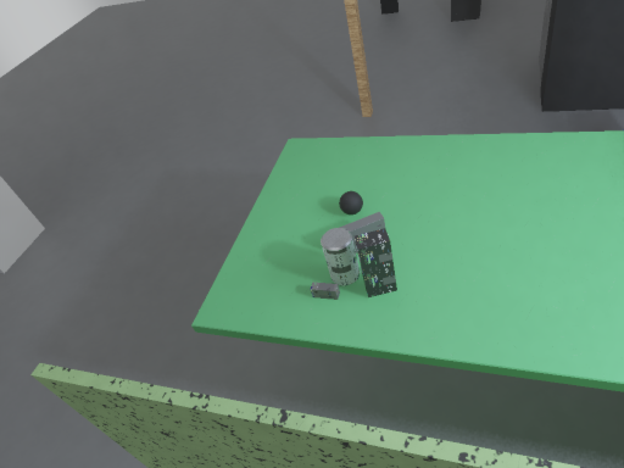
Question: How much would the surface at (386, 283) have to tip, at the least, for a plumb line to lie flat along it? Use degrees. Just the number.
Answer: 0

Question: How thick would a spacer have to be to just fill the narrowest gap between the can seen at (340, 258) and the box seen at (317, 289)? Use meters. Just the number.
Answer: 0.016

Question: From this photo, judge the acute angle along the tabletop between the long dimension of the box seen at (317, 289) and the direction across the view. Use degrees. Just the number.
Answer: 15

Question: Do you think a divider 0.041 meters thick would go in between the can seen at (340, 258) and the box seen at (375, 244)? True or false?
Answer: false

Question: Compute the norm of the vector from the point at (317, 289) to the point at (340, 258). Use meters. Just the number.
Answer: 0.089

